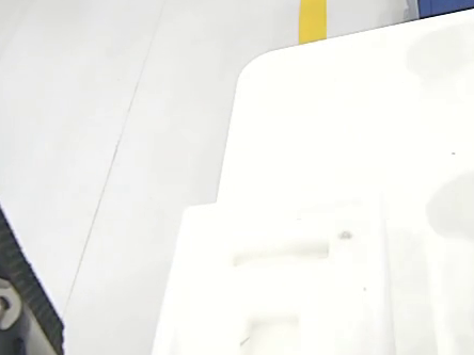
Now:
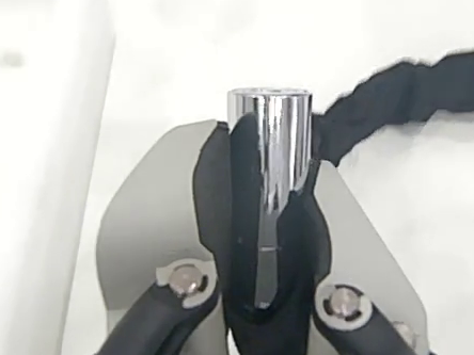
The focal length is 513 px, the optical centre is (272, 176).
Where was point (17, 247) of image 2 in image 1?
[377, 325]
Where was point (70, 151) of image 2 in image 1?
[384, 278]
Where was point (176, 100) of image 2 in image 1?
[426, 242]
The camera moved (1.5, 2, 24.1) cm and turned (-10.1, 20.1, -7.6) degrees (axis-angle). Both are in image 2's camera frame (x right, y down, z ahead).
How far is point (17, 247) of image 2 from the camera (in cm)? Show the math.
In image 1: (377, 325)
Lens distortion: small
Without the rotation = (377, 325) rotated by (10.1, -20.1, 7.6) degrees = (181, 230)
Disparity in x = 181 - 17 = 164 px
Pixels from centre = 181 - 272 = -91 px
Depth = (focal length × move right - pixels from centre × move ahead) / disparity = (513 × 1.5 - (-91) × 24.1) / 164 = (769.5 - (-2193.1)) / 164 = 2962.6 / 164 = 18.1 cm
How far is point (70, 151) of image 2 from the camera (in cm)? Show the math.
In image 1: (384, 278)
Lens distortion: small
Without the rotation = (384, 278) rotated by (10.1, -20.1, 7.6) degrees = (193, 187)
Disparity in x = 193 - 70 = 123 px
Pixels from centre = 193 - 272 = -79 px
Depth = (focal length × move right - pixels from centre × move ahead) / disparity = (513 × 1.5 - (-79) × 24.1) / 123 = (769.5 - (-1903.9)) / 123 = 2673.4 / 123 = 21.7 cm
